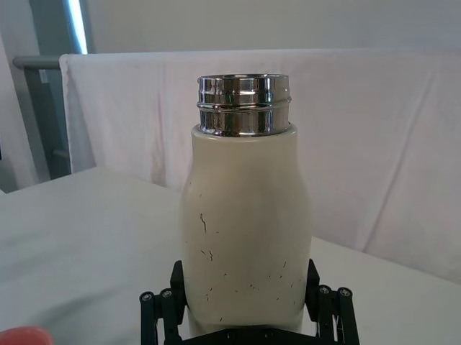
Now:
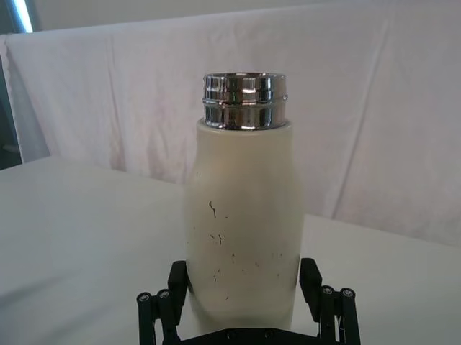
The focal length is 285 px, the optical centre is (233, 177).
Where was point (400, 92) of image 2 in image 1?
[442, 138]
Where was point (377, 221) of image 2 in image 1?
[410, 258]
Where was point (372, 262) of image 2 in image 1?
[405, 304]
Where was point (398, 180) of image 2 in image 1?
[434, 222]
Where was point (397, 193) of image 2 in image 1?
[433, 234]
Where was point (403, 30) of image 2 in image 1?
[448, 81]
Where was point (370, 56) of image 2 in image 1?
[413, 102]
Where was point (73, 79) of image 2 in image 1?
[123, 98]
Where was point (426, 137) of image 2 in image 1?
out of view
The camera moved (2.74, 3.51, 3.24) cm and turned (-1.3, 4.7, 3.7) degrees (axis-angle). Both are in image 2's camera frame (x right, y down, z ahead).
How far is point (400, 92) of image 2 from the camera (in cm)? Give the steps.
In image 1: (442, 138)
Lens distortion: small
Without the rotation = (442, 138) rotated by (1.3, -4.7, -3.7) degrees = (406, 122)
Shift in y = 122 - 92 = 30 px
Pixels from centre = 122 - 177 = -55 px
Depth = (focal length * move down - pixels from centre * move ahead) / shift = (285 * 3.51 - (-55) * 3.24) / 30 = (1000.35 - (-178.2)) / 30 = 1178.55 / 30 = 39.3 cm
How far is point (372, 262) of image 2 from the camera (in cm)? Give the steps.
In image 1: (405, 304)
Lens distortion: small
Without the rotation = (405, 304) rotated by (1.3, -4.7, -3.7) degrees = (380, 281)
Shift in y = 281 - 262 = 19 px
Pixels from centre = 281 - 177 = 104 px
Depth = (focal length * move down - pixels from centre * move ahead) / shift = (285 * 3.51 - 104 * 3.24) / 19 = (1000.35 - 336.96) / 19 = 663.39 / 19 = 34.9 cm
